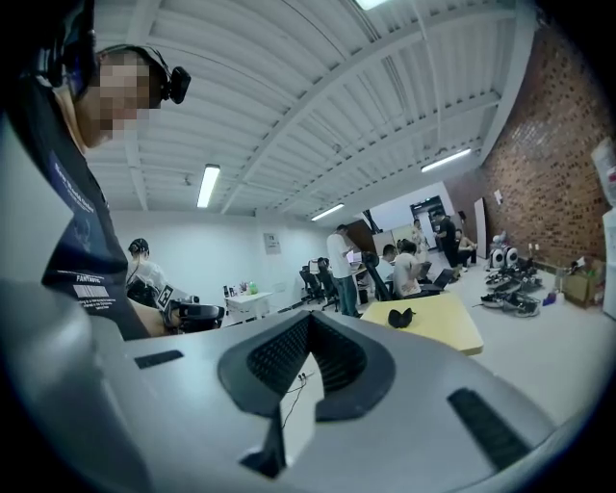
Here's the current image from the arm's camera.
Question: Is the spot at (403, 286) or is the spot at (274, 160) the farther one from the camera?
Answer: spot at (274, 160)

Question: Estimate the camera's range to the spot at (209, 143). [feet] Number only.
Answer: 5.2

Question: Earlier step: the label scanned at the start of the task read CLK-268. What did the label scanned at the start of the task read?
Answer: CLK-268

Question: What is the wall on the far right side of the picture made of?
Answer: brick

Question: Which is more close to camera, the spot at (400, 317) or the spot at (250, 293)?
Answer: spot at (400, 317)

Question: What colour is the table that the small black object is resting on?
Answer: yellow

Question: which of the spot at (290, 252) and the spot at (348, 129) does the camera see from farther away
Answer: spot at (290, 252)

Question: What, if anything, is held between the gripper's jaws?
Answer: nothing

